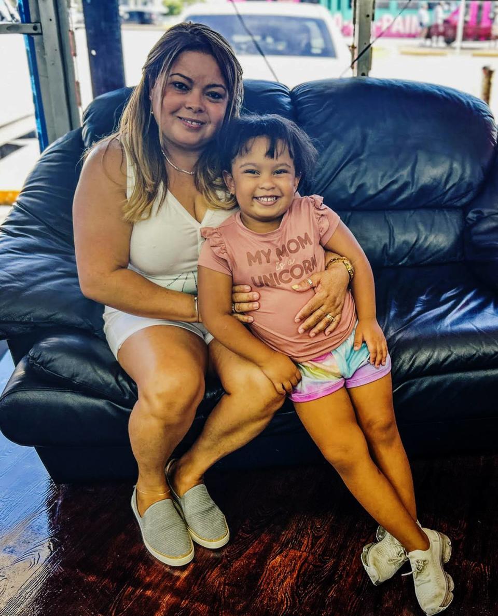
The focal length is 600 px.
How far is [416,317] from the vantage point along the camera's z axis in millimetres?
1777

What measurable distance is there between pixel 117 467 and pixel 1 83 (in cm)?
241

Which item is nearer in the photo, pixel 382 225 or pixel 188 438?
pixel 188 438

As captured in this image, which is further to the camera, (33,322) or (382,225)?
(382,225)

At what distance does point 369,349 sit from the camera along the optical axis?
1.48 m

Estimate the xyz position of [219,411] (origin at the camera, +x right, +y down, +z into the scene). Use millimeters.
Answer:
(-75, 260, 1505)

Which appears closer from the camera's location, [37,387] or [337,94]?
[37,387]

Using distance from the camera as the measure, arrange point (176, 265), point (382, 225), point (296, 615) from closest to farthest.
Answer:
point (296, 615)
point (176, 265)
point (382, 225)

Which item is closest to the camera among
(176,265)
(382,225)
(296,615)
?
(296,615)

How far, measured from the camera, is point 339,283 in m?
1.49

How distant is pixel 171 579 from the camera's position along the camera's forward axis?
145 centimetres

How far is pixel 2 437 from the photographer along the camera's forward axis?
201cm

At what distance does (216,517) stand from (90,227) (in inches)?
31.9

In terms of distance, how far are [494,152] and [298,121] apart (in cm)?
75

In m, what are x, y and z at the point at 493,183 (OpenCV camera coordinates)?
(0.90, -0.46, 2.20)

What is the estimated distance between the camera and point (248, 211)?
1.46m

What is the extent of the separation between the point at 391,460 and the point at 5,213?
150 inches

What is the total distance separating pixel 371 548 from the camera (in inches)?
56.9

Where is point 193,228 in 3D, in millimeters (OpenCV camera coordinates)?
(-143, -205, 1550)

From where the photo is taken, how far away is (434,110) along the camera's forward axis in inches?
88.0

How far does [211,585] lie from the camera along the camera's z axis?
1433mm

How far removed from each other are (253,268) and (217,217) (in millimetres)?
188

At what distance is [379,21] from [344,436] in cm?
1038
